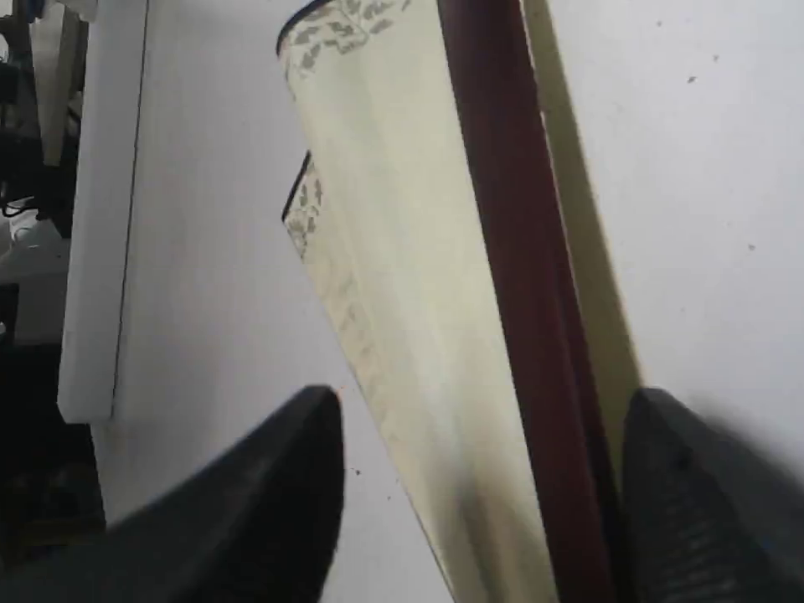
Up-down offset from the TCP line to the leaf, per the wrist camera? 0.8 centimetres up
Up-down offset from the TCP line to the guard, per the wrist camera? 2.8 centimetres up
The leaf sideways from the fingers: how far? 1.8 centimetres left
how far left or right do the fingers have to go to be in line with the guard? 0.5 centimetres right
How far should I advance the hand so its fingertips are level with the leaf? ~7.2 centimetres
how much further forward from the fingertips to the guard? ~3.5 centimetres
